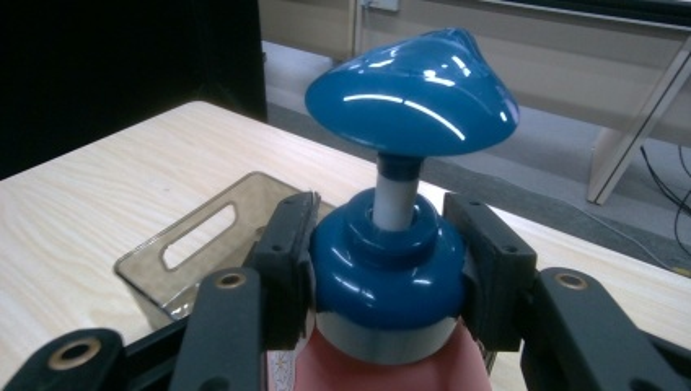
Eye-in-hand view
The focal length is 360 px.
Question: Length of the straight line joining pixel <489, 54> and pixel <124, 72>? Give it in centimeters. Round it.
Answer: 130 cm

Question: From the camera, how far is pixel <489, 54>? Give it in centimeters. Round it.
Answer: 137 cm

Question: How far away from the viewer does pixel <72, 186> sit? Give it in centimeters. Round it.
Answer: 45 cm

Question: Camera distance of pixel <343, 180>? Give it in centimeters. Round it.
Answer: 48 cm

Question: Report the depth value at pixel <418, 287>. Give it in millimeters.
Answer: 73 mm

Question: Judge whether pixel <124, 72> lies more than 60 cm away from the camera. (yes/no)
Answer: yes

